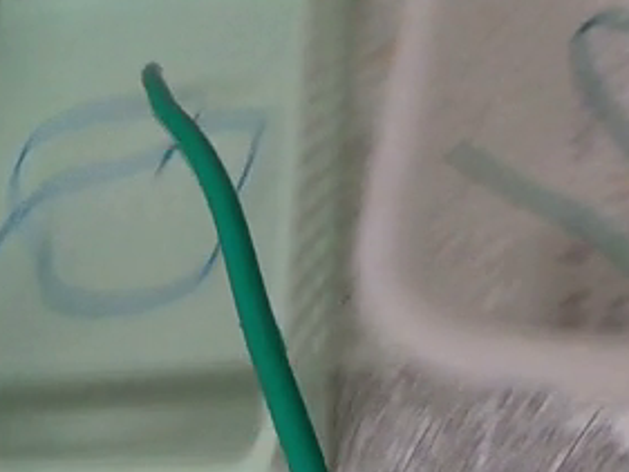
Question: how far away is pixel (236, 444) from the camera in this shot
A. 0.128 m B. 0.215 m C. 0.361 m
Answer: C

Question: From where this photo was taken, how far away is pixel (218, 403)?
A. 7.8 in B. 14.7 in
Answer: B

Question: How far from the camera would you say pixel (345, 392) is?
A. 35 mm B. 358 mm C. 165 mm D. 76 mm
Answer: B

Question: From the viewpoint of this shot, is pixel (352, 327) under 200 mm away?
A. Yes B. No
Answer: B

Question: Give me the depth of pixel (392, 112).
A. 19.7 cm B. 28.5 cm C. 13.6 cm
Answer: B

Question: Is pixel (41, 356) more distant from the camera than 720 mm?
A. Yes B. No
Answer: B

